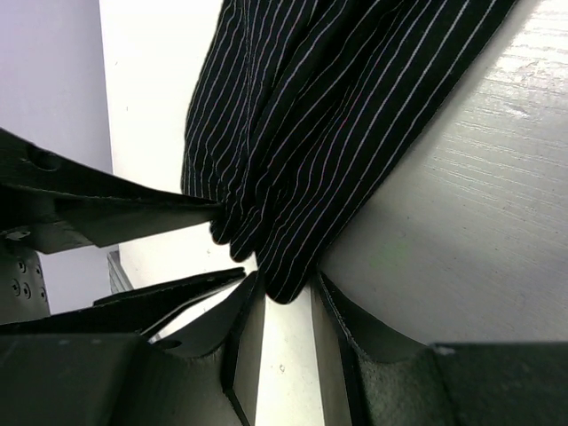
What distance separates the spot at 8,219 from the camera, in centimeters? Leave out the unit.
9.8
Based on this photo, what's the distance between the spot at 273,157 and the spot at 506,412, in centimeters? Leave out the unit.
10.8
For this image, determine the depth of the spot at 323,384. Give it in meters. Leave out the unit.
0.116
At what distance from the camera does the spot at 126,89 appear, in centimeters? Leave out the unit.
33.4
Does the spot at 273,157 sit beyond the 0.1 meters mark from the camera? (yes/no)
yes
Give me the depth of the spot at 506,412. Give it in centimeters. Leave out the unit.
3.0
